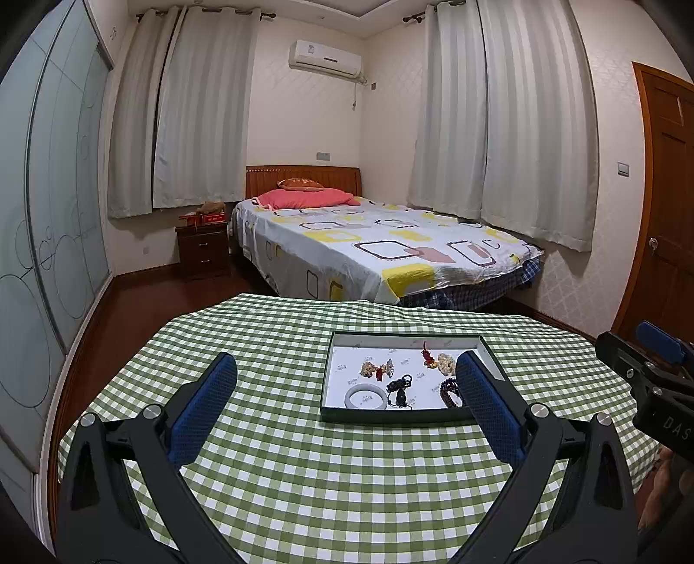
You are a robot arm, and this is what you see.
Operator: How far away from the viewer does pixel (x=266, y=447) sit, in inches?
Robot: Looks like 12.2 inches.
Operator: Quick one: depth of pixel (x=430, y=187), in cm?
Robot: It's about 217.1 centimeters away.
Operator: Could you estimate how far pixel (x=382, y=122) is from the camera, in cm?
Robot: Roughly 258.9 centimeters.
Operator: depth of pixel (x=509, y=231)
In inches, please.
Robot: It's 66.0 inches away.
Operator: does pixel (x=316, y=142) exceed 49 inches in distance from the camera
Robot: yes
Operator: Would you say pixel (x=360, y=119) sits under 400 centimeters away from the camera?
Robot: yes
